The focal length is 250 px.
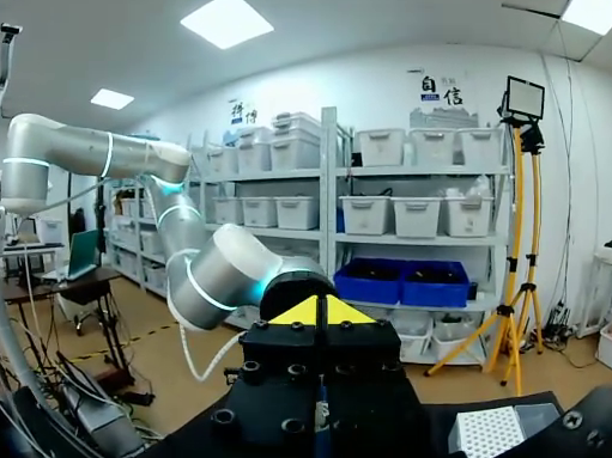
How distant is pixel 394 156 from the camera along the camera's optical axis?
4.621ft

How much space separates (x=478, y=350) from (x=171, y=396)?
6.684 ft

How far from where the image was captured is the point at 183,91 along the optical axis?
277.8 centimetres

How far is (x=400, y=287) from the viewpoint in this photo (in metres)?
1.41

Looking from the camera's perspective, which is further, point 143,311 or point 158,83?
point 158,83

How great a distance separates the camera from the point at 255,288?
1.135 feet

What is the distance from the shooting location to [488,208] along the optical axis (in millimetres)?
1143

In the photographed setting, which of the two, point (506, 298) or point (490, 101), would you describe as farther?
point (490, 101)

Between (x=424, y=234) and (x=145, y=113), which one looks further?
(x=145, y=113)

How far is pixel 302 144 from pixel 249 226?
75.2 cm

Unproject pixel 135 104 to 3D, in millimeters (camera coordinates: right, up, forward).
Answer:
(-2708, 1840, 2925)

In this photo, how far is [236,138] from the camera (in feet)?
8.43

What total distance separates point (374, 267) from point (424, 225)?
0.67 meters

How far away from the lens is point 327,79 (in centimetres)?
209.0

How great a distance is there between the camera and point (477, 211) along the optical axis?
1167mm

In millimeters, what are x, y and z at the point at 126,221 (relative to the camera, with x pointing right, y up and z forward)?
(-2874, 43, 3294)

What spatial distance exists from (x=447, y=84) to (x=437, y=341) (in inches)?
78.48

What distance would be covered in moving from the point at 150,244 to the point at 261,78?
230.7cm

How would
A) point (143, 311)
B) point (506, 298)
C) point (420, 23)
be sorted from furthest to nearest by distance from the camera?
point (143, 311)
point (420, 23)
point (506, 298)

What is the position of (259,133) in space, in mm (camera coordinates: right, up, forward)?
(-369, 731, 1831)

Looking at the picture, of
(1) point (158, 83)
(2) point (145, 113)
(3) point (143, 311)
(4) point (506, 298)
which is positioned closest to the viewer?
(4) point (506, 298)

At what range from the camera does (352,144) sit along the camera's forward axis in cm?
196.2

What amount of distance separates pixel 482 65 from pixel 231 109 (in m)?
2.67
